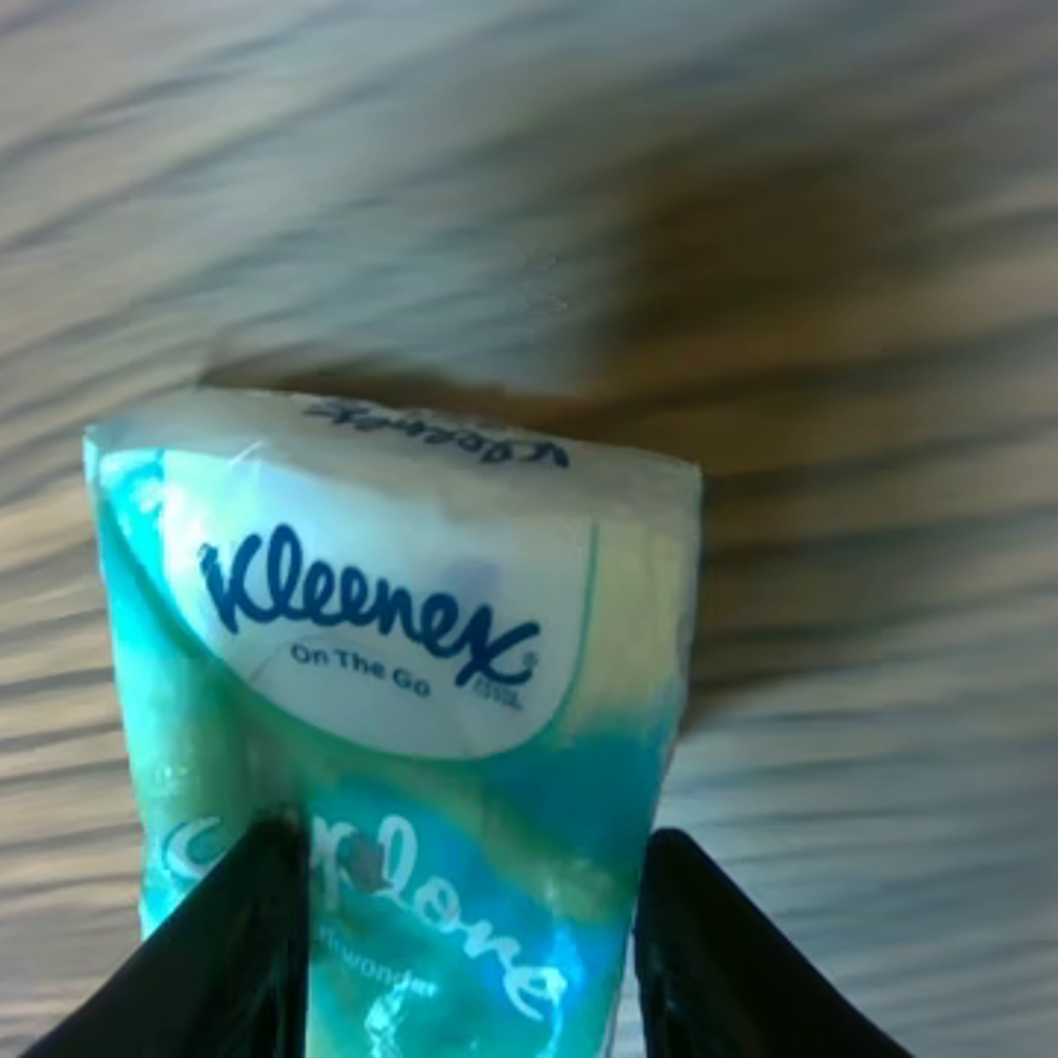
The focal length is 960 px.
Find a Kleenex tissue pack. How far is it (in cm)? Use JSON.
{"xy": [398, 574], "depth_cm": 8.0}
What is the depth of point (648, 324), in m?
0.092
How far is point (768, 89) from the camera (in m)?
0.084
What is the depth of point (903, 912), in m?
0.113
